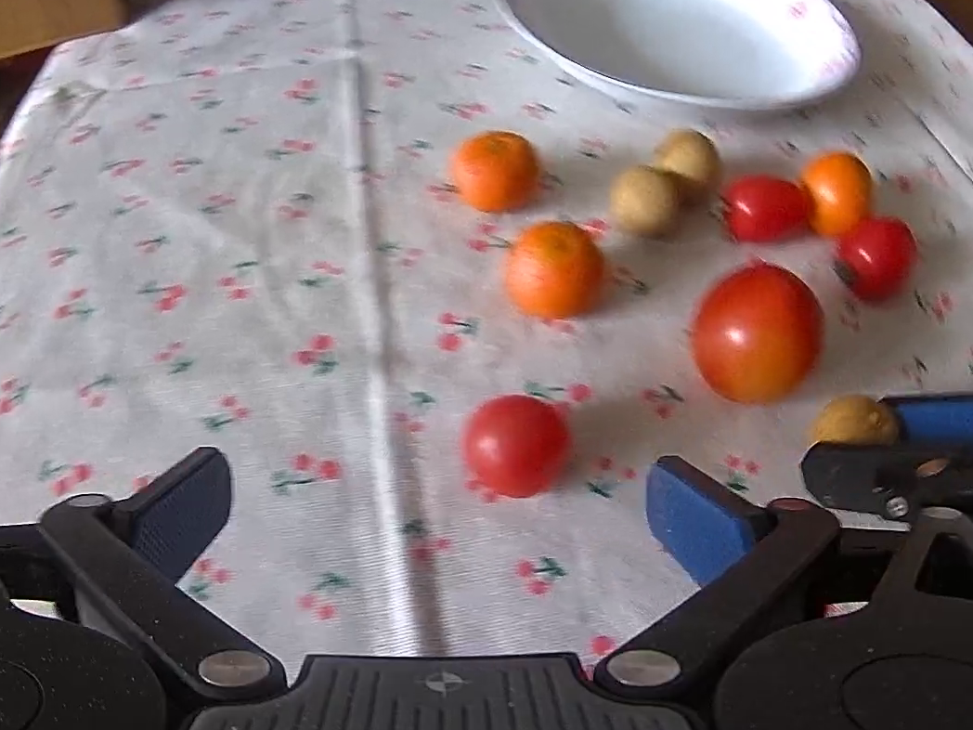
**To centre the cherry-print cloth seen at (220, 240) in the shot, which way should the camera pan, left or right?**
left

**In an upside-down mirrored copy of this picture, flipped only top to bottom, which half holds the part of the cherry-print cloth seen at (220, 240): right or left?**
left

